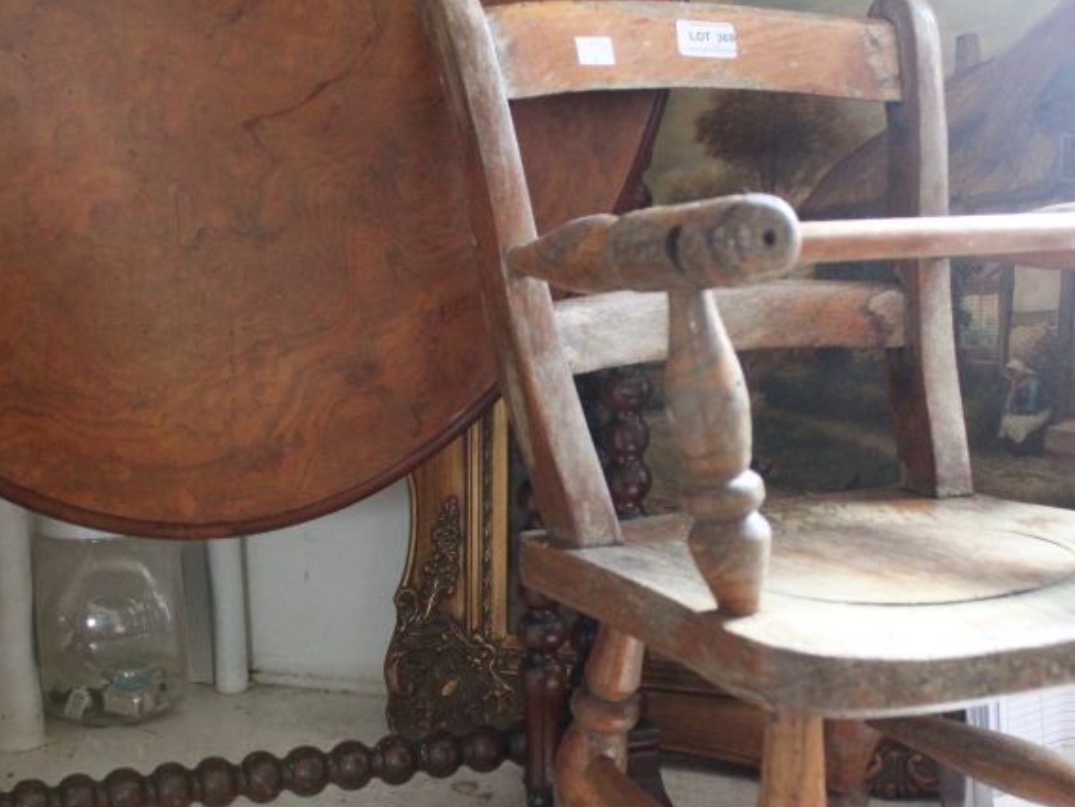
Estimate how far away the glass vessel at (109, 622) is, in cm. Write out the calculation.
Endpoints: (108, 533), (108, 725)
Actual size ≈ 28.3 cm
Size in pixels = 725 − 533 = 192 px
Focal length ≈ 1440 px
Distance = focal length × actual size ÷ size in pixels = 1440 × 28.3 ÷ 192 = 212.2 cm
